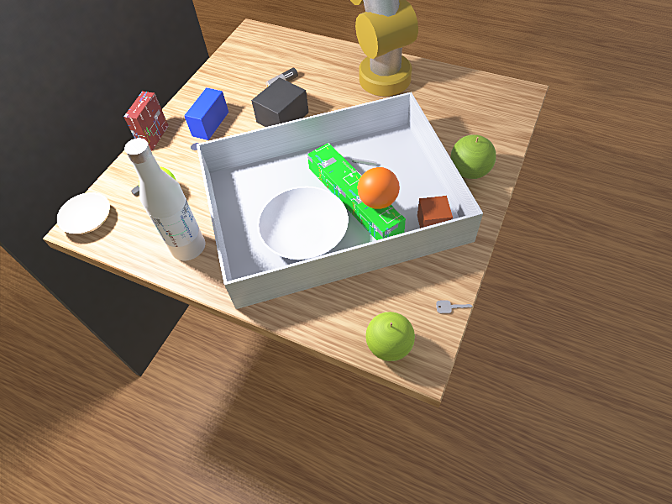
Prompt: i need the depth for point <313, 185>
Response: 36.2 in

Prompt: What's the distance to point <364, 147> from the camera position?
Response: 38.0 in

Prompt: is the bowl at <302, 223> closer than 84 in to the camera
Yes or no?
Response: yes

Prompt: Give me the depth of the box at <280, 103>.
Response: 38.1 in

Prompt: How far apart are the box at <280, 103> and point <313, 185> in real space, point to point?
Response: 7.1 in

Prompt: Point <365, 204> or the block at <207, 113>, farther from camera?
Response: the block at <207, 113>

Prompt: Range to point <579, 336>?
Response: 63.3 in

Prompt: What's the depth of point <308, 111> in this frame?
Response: 40.5 in

